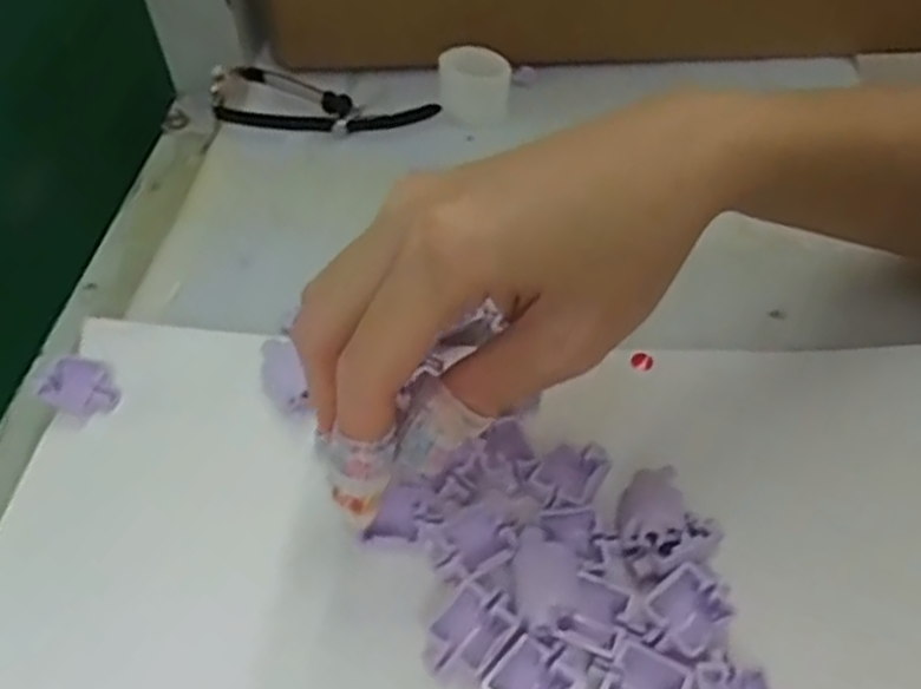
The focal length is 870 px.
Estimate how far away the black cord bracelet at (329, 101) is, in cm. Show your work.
Edge pixels: (212, 77), (440, 112)
Real span ≈ 10.8 cm
Span in pixels = √((440 − 212)² + (112 − 77)²) = 231 px
Distance = focal length × real span ÷ span in pixels = 870 × 10.8 ÷ 231 = 40.7 cm
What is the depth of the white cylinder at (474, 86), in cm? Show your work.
Edge pixels: (473, 45), (473, 126)
Real span ≈ 3.8 cm
Span in pixels = 126 − 45 = 81 px
Distance = focal length × real span ÷ span in pixels = 870 × 3.8 ÷ 81 = 40.8 cm
